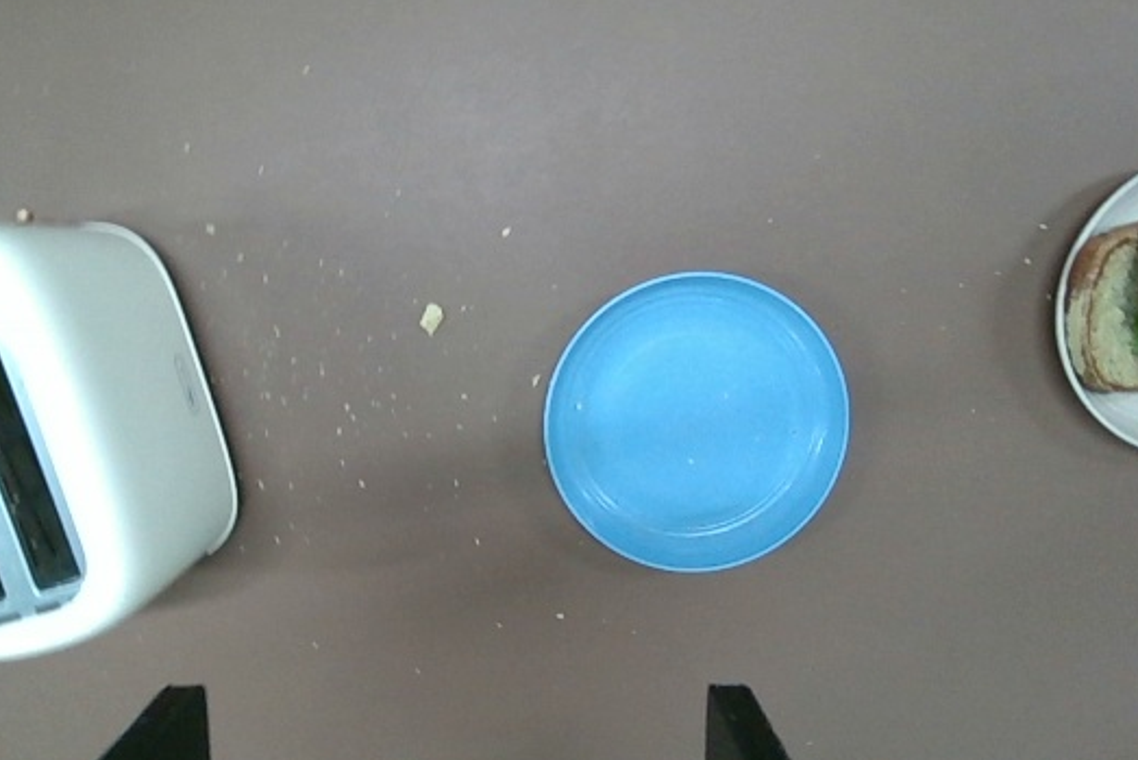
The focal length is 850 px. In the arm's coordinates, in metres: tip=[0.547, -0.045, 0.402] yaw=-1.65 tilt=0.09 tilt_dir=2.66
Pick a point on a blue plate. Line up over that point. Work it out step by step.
Blue plate: at (697, 401)
Where the gripper would land: (520, 371)
Offset right in the picture ≈ 0.118 m
Offset up in the picture ≈ -0.022 m
Picture right, in the arm's axes = (cos(yaw), sin(yaw)) = (cos(-1.65), sin(-1.65)) = (-0.079, -0.997)
Picture up, in the arm's axes = (-sin(yaw), cos(yaw)) = (0.997, -0.079)
Move = offset right · picture right + offset up · picture up = 0.118 · (-0.079, -0.997) + (-0.022) · (0.997, -0.079) = (-0.031, -0.116) m
Target = tip + move = (0.547, -0.045) + (-0.031, -0.116) = (0.516, -0.161) m
Length of the move = √((-0.031)² + (-0.116)²) = 0.120 m
Lined up already (within 0.02 m)? 0.120 ≥ 0.02, so no
